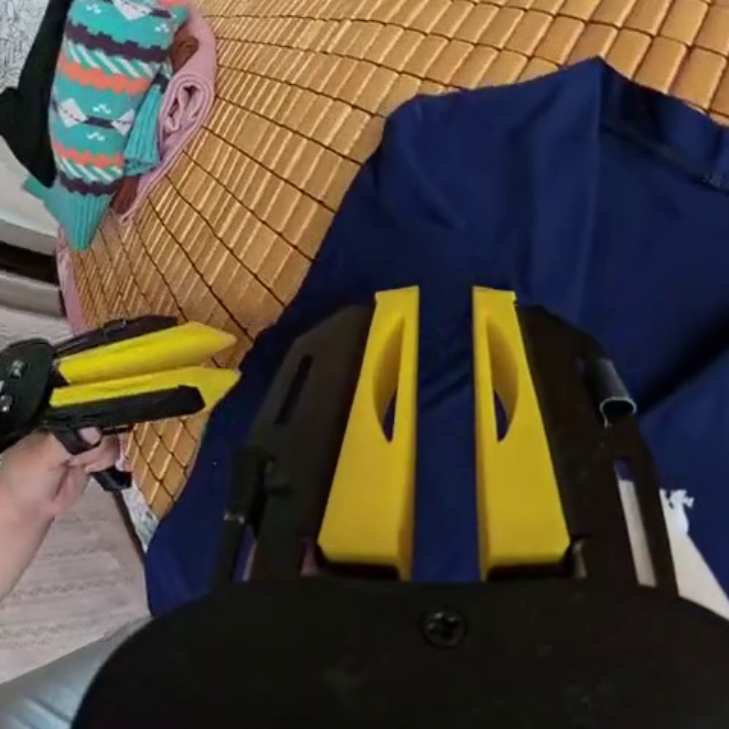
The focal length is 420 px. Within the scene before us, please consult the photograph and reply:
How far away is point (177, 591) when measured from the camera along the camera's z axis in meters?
0.382

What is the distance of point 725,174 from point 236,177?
38.7 cm

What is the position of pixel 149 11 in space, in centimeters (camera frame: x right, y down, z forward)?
(-24.1, -33.7, 31.4)

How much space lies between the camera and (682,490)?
153 mm

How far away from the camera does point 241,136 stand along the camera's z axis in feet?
1.242

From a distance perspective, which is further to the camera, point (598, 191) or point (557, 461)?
point (598, 191)

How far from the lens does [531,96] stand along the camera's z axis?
19.1 centimetres

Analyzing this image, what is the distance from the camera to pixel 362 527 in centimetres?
6.8

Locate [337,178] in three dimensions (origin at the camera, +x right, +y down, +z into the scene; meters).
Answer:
(-0.024, -0.134, 0.294)

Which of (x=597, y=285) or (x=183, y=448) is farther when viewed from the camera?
(x=183, y=448)

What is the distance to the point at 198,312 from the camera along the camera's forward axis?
38.0 cm

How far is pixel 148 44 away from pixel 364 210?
33.6cm

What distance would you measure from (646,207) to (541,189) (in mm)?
55

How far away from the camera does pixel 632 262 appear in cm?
16.8

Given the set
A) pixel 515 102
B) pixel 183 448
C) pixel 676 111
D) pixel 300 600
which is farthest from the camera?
pixel 183 448

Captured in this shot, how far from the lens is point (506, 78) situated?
8.47 inches

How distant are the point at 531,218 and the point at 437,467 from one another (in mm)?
140

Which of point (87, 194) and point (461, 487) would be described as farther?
point (87, 194)

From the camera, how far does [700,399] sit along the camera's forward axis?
14.8 centimetres

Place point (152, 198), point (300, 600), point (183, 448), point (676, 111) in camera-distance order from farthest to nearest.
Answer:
point (152, 198) > point (183, 448) > point (676, 111) > point (300, 600)

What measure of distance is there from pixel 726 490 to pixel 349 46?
1.335ft

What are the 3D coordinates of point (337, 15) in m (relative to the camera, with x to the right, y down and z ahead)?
(-0.041, -0.322, 0.317)

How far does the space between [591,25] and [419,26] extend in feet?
0.451
